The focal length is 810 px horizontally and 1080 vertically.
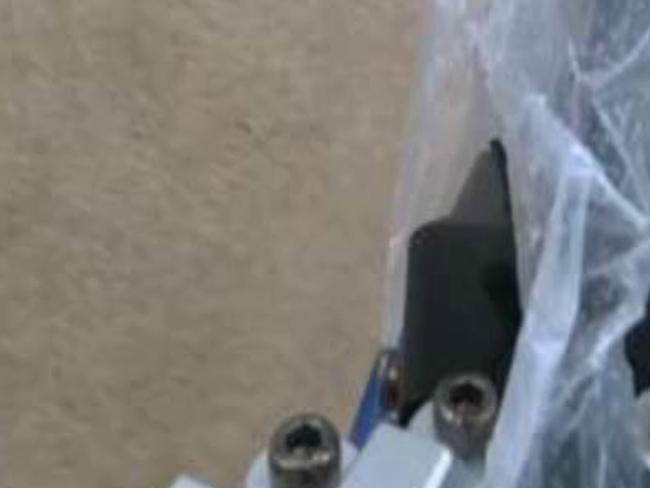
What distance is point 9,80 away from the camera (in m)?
0.51

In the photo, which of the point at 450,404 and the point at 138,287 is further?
the point at 138,287

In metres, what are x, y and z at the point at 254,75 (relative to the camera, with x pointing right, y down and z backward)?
(-0.041, -0.079, -0.517)

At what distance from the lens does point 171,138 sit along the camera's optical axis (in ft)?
1.65

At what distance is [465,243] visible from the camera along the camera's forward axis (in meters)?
0.12

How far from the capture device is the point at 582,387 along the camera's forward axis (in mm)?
93

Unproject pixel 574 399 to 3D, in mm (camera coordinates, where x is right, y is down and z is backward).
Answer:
(30, 14, -93)

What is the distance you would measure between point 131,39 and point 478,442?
0.46m

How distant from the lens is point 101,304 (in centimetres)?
47.3

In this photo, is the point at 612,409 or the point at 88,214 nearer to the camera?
the point at 612,409

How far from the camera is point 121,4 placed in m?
0.53

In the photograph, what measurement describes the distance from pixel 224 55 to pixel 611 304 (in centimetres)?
44.6

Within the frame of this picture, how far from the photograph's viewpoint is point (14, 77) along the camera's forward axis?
1.678ft

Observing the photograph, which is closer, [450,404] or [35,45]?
[450,404]

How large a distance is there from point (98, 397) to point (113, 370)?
0.01 metres

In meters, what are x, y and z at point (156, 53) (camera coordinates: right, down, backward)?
(-0.100, -0.088, -0.519)

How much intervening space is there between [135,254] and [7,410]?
0.289 feet

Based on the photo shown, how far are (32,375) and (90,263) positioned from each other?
0.05m

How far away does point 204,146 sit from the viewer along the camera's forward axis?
0.50 meters

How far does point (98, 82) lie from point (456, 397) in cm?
44.6

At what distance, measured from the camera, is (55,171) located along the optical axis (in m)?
0.49
